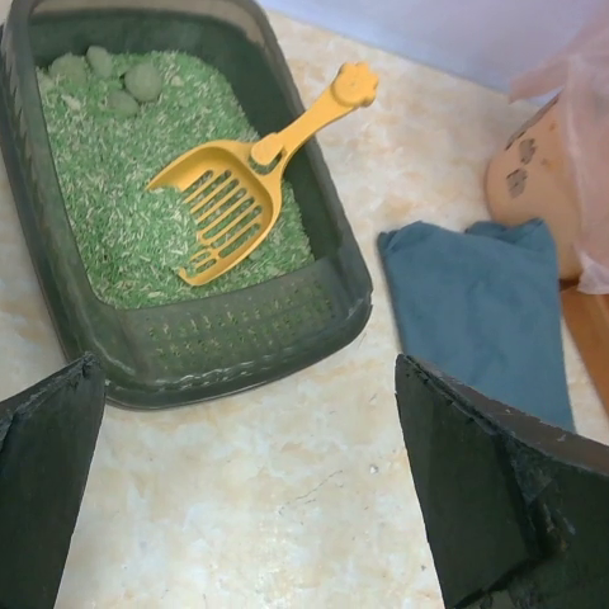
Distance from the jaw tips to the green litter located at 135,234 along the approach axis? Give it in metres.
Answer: 0.222 metres
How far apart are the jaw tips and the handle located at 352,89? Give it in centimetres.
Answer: 35.0 centimetres
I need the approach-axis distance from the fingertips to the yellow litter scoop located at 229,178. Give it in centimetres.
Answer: 28.6 centimetres
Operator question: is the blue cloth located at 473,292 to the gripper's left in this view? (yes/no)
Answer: No
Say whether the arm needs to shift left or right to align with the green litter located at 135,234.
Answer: Left
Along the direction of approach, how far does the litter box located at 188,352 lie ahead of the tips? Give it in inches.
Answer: 4.5 inches
